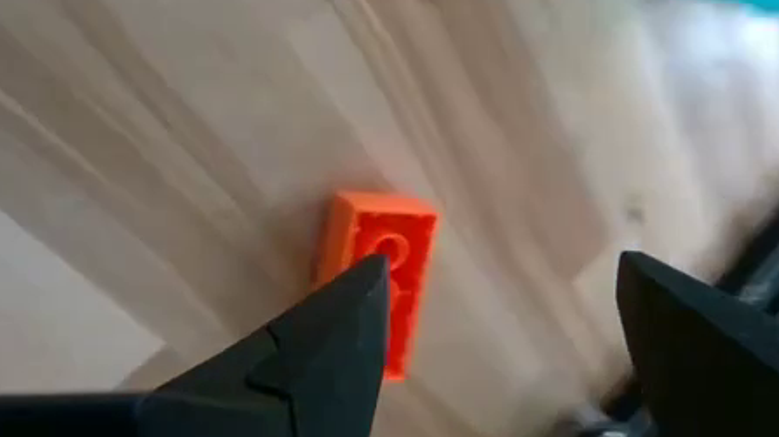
Operator: In the left-right direction, how far is the red block at (408, 251) from the fingers, in centimeters? Count right as positive.
Robot: -2.7
Operator: please estimate depth for the red block at (408, 251)
Use centimeters.
Robot: 19.3
